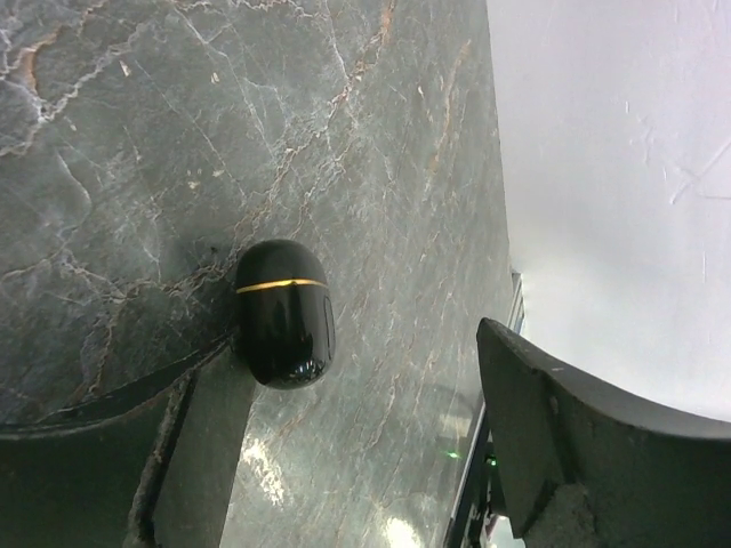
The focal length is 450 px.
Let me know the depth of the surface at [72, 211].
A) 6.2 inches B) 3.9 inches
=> B
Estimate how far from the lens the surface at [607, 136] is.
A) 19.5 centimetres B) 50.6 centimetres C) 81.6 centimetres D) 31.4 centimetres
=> B
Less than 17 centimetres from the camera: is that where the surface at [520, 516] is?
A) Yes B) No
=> A
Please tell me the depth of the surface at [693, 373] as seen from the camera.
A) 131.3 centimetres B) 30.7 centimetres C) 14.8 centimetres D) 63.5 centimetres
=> D
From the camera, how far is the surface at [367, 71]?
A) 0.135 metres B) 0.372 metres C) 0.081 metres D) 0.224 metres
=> D
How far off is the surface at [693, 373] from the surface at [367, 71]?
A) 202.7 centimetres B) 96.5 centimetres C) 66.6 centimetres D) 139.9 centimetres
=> C
